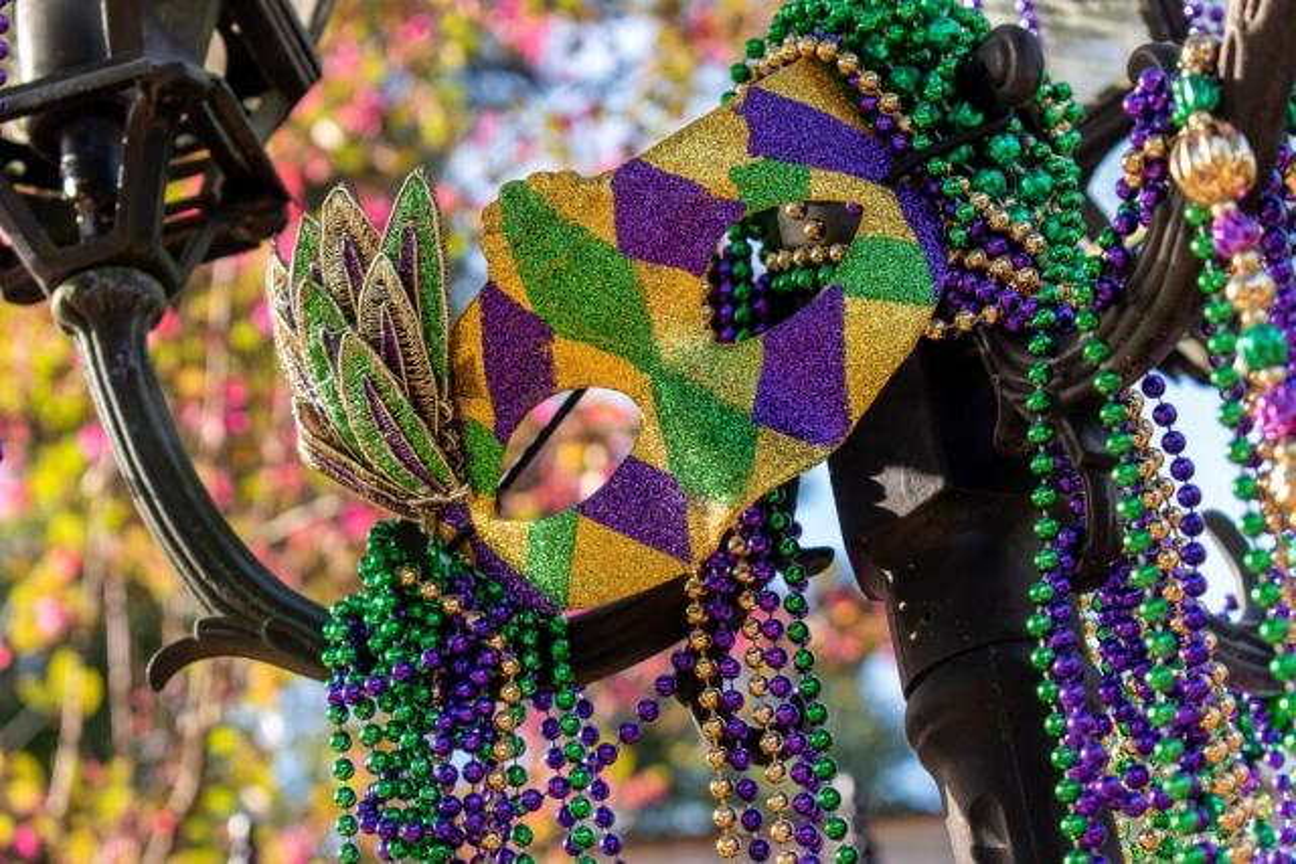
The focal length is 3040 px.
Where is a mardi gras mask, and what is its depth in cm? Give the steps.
Position in the image: (606, 334)
Edges: (302, 432), (934, 237)
Size in pixels = sqrt((934 - 302)^2 + (432 - 237)^2) = 661 px
Physical size: about 23.8 cm
Depth = focal length * physical size / size in pixels = 3040 * 23.8 / 661 = 109.5 cm
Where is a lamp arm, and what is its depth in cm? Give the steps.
Position in the image: (211, 535)
Edges: (53, 310), (588, 680)
Size in pixels = sqrt((588 - 53)^2 + (680 - 310)^2) = 650 px
Physical size: about 25.4 cm
Depth = focal length * physical size / size in pixels = 3040 * 25.4 / 650 = 118.8 cm
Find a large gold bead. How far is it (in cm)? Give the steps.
Position in the image: (1211, 162)
Edges: (1187, 128), (1238, 199)
Size in pixels = sqrt((1238 - 1187)^2 + (199 - 128)^2) = 87 px
Physical size: about 2.7 cm
Depth = focal length * physical size / size in pixels = 3040 * 2.7 / 87 = 94.3 cm
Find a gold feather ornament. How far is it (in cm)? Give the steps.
Position in the image: (373, 351)
Edges: (345, 189), (397, 512)
Size in pixels = sqrt((397 - 345)^2 + (512 - 189)^2) = 327 px
Physical size: about 11.9 cm
Depth = focal length * physical size / size in pixels = 3040 * 11.9 / 327 = 110.6 cm
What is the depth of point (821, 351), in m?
1.076
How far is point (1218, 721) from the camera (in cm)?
100.0
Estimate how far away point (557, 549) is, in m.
1.090
